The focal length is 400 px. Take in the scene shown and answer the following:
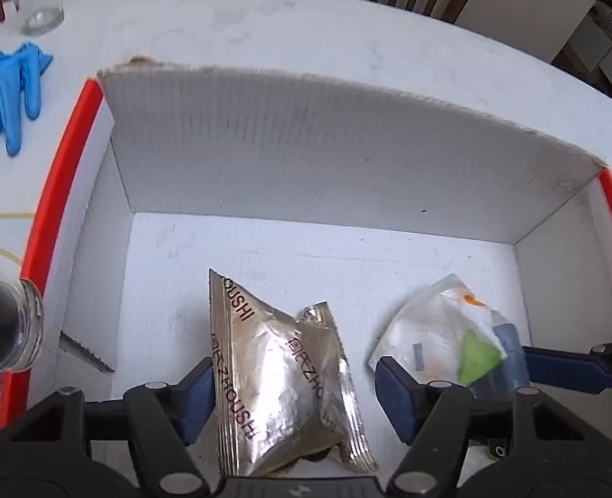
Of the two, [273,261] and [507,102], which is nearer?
[273,261]

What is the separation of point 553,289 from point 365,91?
182 millimetres

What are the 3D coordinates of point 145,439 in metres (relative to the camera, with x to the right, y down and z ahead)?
(-0.033, 0.038, 0.070)

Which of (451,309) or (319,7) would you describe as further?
(319,7)

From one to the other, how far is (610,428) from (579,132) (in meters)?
0.376

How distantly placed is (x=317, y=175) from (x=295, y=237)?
0.048 meters

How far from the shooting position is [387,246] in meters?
0.255

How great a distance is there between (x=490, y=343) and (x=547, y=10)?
4.420ft

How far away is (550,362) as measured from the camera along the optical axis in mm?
163

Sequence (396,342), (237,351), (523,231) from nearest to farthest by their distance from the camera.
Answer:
(237,351) → (396,342) → (523,231)

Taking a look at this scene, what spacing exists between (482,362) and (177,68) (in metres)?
0.191

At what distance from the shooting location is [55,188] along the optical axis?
0.379 feet

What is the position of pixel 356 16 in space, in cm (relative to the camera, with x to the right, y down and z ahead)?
(5.6, -25.3, 38.2)

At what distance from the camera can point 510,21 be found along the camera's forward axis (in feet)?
3.380

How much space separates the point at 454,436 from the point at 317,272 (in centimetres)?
16.9

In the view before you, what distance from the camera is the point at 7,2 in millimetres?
309

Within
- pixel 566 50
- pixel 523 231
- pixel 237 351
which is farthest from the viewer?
pixel 566 50

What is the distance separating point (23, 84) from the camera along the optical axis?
0.811 feet

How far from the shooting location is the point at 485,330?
18.3 cm

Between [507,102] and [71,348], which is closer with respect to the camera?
[71,348]

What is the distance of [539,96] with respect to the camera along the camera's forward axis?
0.404 meters

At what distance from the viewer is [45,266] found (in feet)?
0.352

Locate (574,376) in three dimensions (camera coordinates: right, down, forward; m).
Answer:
(0.126, 0.057, 0.148)
